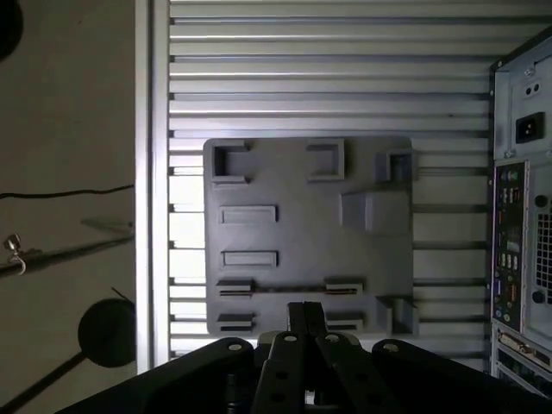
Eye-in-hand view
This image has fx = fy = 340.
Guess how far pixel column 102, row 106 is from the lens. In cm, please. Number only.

116.3

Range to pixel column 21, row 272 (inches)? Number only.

17.4

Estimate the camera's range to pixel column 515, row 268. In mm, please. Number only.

315

